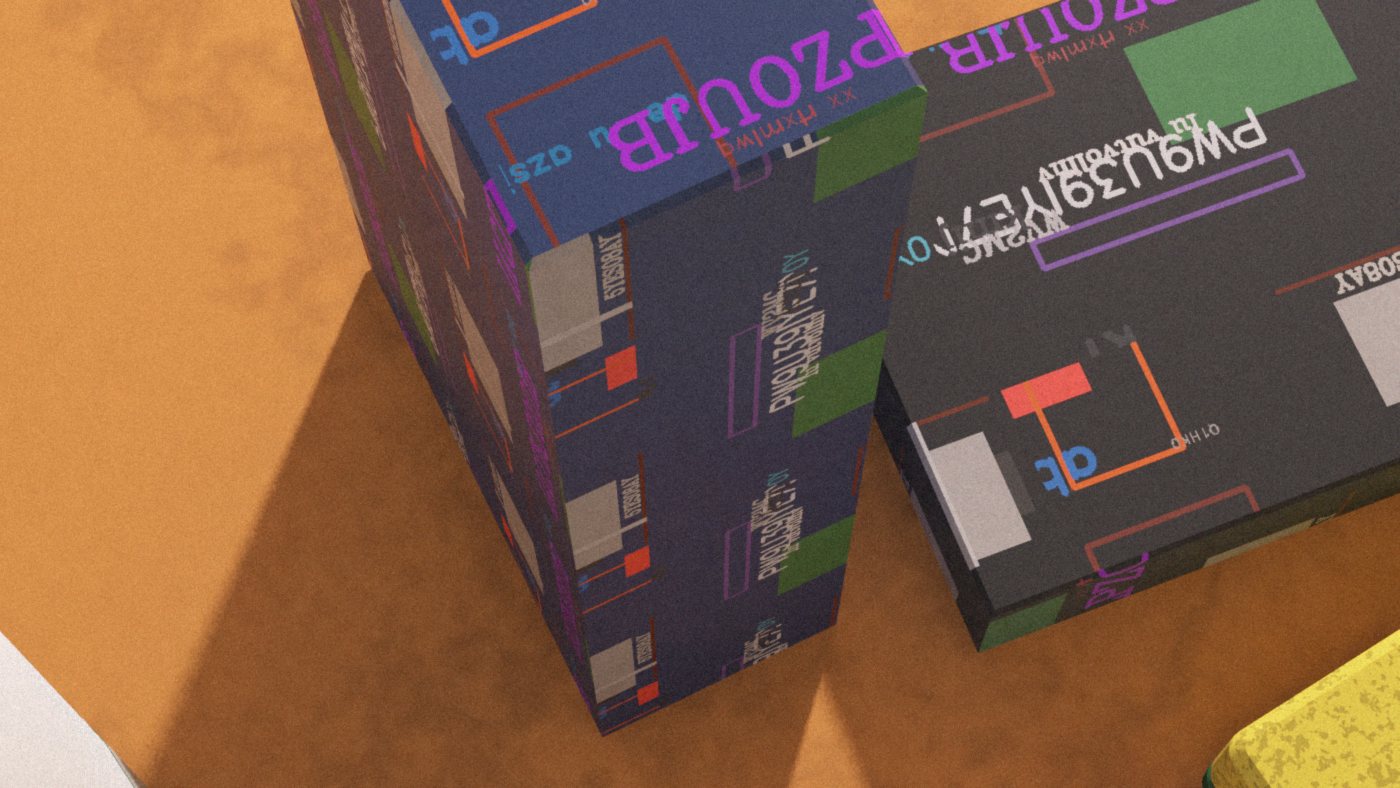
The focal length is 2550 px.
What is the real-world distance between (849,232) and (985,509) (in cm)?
13.4

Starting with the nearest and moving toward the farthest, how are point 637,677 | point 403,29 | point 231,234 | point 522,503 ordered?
point 403,29
point 522,503
point 637,677
point 231,234

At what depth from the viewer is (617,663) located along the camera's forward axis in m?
0.353

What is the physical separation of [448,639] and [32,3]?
13.5 centimetres

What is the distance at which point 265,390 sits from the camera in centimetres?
40.8

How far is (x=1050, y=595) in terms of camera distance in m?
0.375

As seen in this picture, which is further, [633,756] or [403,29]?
[633,756]

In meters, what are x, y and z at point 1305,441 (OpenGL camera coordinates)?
(0.091, -0.007, -0.383)

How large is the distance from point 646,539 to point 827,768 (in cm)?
8.9

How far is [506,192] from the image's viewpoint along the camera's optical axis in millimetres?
227

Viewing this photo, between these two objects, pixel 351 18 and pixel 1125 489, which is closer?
pixel 351 18

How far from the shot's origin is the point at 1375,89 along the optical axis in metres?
0.404

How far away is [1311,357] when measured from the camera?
0.388m

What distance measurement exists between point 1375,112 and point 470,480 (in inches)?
6.07

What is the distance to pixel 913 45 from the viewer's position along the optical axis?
431mm

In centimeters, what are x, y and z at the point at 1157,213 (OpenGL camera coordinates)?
(7.1, 2.8, -39.6)

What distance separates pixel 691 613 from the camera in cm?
34.9

